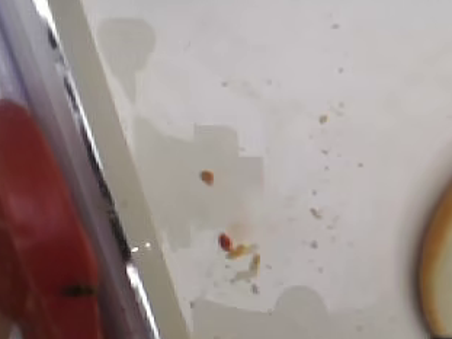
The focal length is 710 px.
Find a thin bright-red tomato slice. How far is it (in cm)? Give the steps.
Location: (55, 255)
Endpoints: (3, 210), (65, 185)
Apparent size = √((65 − 3)² + (210 − 185)²) = 67 px
True size ≈ 1.4 cm
Depth = focal length × true size / apparent size = 710 × 1.4 / 67 = 14.8 cm
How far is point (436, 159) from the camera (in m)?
0.214
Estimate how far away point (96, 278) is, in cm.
16.0
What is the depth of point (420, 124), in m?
0.211
